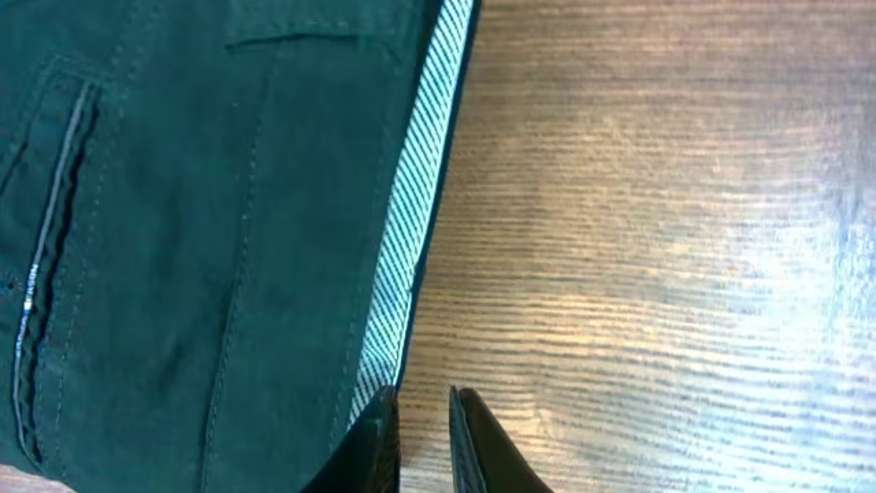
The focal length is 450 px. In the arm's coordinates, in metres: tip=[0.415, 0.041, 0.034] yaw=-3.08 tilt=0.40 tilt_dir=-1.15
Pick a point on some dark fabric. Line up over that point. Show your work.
Dark fabric: at (189, 348)
Going straight down, the gripper lands at: (455, 348)
Error right in the picture ≈ -0.063 m
Error up in the picture ≈ 0.008 m
Picture right, in the arm's axes = (cos(yaw), sin(yaw)) = (cos(-3.08), sin(-3.08)) = (-0.998, -0.062)
Picture up, in the arm's axes = (-sin(yaw), cos(yaw)) = (0.062, -0.998)
Move = error right × picture right + error up × picture up = -0.063 × (-0.998, -0.062) + 0.008 × (0.062, -0.998) = (0.063, -0.004) m
Goal = tip + move = (0.415, 0.041) + (0.063, -0.004) = (0.478, 0.037) m
Length of the move = √(0.063² + (-0.004)²) = 0.063 m
Already lined up (within 0.02 m)? 0.063 ≥ 0.02, so no
